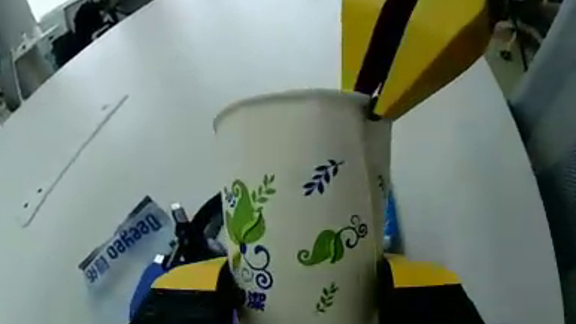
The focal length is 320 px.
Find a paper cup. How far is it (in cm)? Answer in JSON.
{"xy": [302, 154], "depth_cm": 9.1}
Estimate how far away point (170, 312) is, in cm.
7.2
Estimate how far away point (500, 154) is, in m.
0.242
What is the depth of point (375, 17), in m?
0.101
